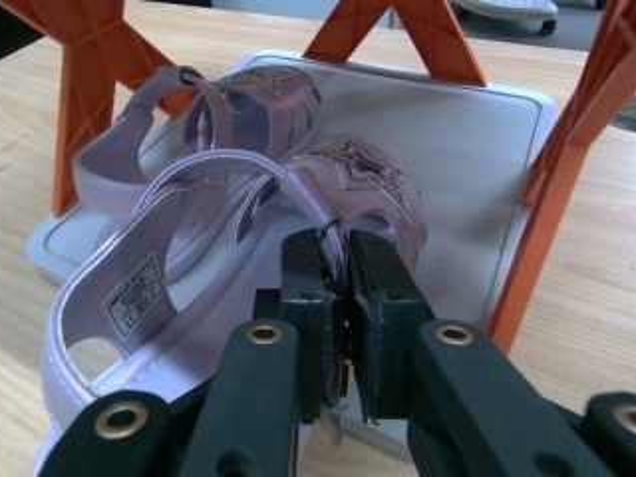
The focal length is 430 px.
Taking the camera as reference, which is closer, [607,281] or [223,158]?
[223,158]

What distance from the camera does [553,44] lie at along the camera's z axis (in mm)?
1506

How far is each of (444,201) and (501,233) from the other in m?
0.03

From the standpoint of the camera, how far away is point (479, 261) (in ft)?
0.68

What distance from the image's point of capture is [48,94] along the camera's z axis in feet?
1.19

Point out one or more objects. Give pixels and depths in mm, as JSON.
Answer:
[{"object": "white base tray", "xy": [460, 150], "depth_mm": 263}]

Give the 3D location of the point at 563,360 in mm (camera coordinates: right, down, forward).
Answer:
(100, 50, 181)

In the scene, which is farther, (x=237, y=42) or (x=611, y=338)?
(x=237, y=42)

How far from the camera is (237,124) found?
0.24m

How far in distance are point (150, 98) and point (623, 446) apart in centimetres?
21.0

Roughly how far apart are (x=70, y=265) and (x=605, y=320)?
25.3cm

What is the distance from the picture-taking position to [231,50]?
1.302 feet

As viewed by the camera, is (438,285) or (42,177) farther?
(42,177)

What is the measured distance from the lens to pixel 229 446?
1.92 inches

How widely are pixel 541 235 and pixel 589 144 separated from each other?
1.22 inches

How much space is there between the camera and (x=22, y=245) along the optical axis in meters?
0.24

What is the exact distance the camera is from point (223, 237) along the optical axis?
0.710ft

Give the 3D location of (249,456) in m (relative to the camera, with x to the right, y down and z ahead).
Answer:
(-0.008, 0.025, 0.048)
